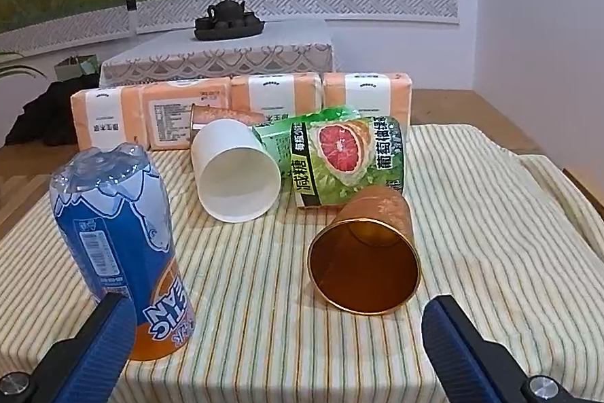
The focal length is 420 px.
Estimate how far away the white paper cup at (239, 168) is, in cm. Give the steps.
Actual size ≈ 7.1 cm
Edges: (195, 178), (275, 161)
Apparent size = √((275 - 195)² + (178 - 161)²) = 82 px
Depth = focal length · actual size / apparent size = 420 · 7.1 / 82 = 36.4 cm
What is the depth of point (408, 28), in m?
1.724
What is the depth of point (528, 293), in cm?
26.6
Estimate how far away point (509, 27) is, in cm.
136.1
